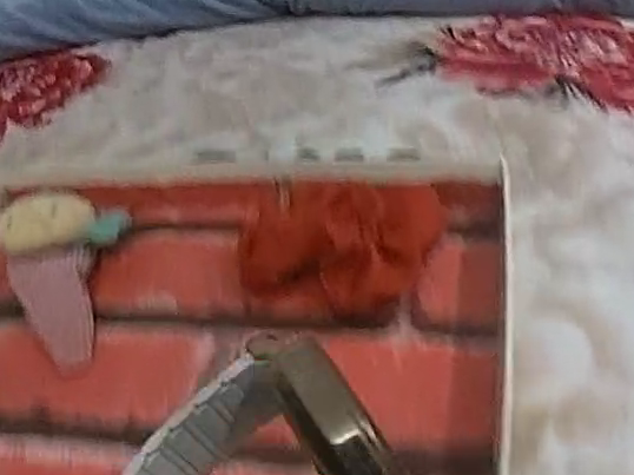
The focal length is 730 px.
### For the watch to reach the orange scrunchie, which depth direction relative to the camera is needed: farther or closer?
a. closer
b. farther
b

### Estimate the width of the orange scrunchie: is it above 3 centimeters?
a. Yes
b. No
a

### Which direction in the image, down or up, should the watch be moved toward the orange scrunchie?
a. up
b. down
a

